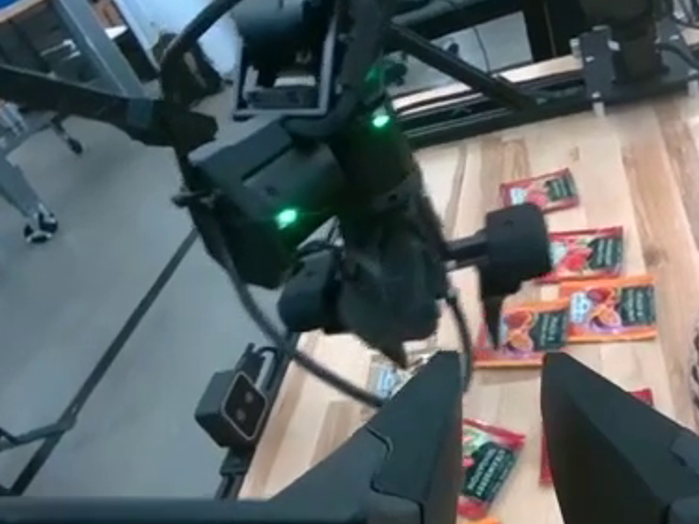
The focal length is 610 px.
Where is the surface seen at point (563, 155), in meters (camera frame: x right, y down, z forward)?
(0.237, -0.118, 0.642)

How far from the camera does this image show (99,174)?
4.071m

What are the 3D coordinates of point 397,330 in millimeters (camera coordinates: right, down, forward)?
(29, 40, 347)

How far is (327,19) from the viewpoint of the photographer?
303 millimetres

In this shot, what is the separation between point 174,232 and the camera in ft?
9.822

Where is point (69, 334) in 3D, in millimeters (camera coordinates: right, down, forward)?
(-1109, 295, 2628)

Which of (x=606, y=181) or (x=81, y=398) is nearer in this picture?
(x=606, y=181)

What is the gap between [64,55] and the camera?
163.88 inches

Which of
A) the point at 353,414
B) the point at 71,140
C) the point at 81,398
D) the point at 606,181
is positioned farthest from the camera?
the point at 71,140

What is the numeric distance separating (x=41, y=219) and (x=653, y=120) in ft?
11.398

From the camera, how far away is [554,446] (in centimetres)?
9.2

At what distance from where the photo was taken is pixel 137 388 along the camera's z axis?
7.048 feet

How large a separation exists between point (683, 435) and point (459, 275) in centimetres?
49.5

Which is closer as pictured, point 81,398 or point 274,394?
point 274,394

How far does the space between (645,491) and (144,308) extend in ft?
8.597

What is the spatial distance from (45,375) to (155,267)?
601mm

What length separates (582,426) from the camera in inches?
3.06

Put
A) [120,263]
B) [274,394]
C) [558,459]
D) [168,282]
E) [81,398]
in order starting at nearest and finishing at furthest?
[558,459] < [274,394] < [81,398] < [168,282] < [120,263]

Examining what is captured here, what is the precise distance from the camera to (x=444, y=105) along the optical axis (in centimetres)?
81.2

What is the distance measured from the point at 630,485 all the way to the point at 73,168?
4.692 metres

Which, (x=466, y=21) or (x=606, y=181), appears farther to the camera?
(x=466, y=21)

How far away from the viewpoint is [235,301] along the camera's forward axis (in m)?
2.317

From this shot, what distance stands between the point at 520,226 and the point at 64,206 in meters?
3.902
